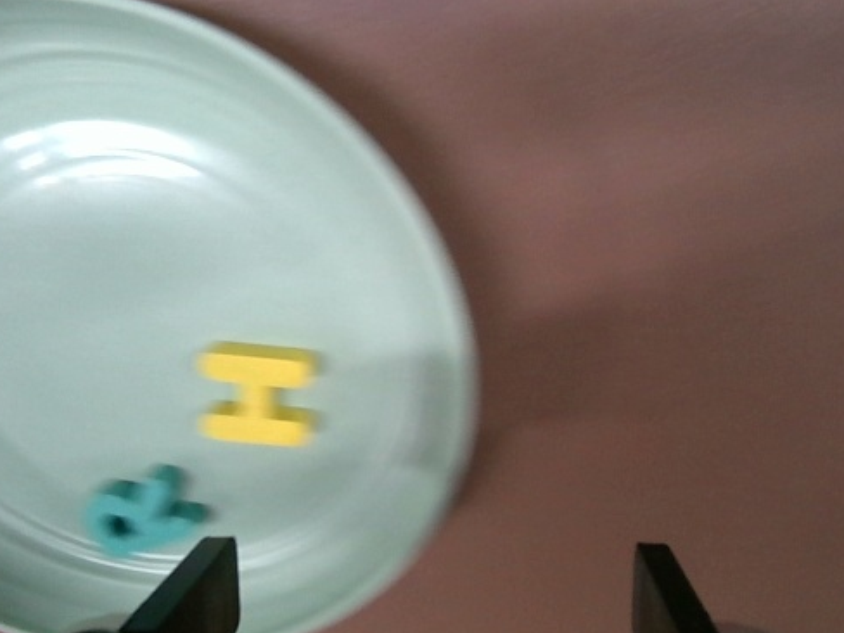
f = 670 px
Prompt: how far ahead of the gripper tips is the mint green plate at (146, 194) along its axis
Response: Roughly 3.1 cm

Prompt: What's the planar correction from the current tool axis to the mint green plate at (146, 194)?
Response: Left: 8.3 cm / up: 9.6 cm

